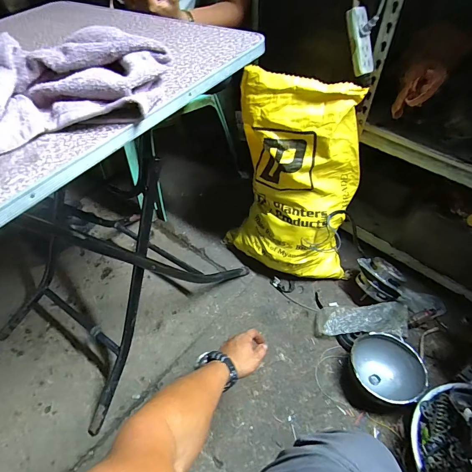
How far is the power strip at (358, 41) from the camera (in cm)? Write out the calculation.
Edges: (355, 6), (364, 75)
Actual span ≈ 15.9 cm
Span in the image = sqrt((364 - 355)^2 + (75 - 6)^2) = 70 px
Focal length ≈ 320 px
Distance = focal length * actual span / span in the image = 320 * 15.9 / 70 = 72.7 cm
